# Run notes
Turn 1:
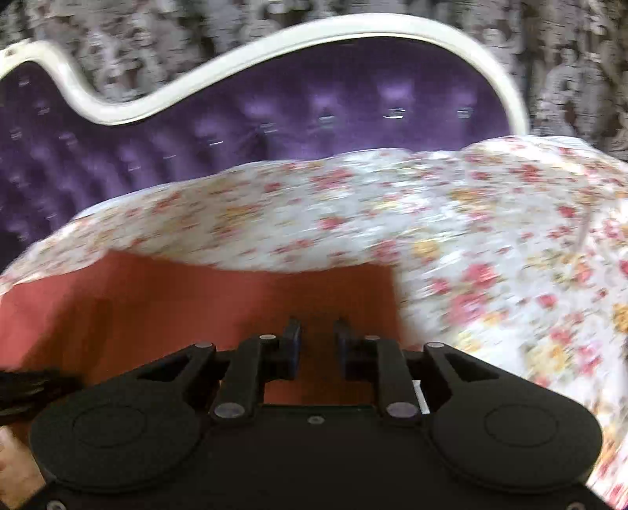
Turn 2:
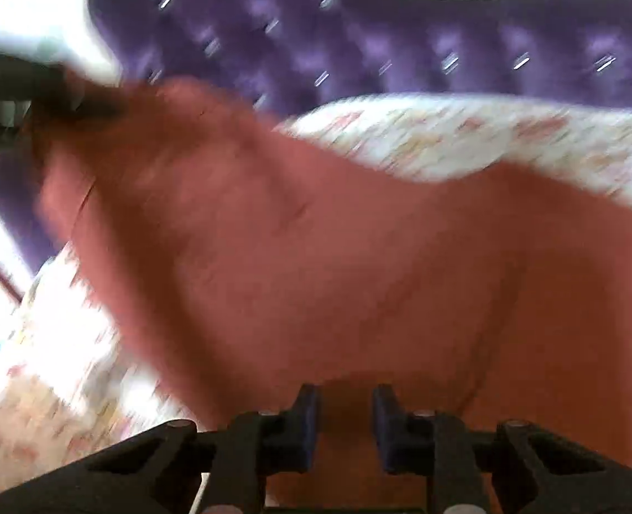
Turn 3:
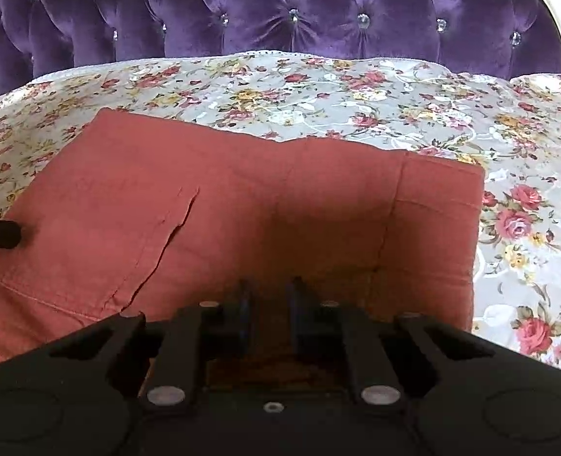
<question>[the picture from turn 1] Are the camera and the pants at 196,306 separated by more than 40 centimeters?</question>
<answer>No.</answer>
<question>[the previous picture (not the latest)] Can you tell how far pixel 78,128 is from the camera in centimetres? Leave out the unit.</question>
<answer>20.0</answer>
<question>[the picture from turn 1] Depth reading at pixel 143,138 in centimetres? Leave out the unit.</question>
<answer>43.5</answer>
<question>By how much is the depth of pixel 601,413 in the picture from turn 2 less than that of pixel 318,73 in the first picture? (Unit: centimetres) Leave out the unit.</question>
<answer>22.1</answer>
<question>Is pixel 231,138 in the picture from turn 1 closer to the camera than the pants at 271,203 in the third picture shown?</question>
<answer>No.</answer>
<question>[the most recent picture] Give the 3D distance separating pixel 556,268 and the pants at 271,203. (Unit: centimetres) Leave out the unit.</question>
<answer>16.7</answer>
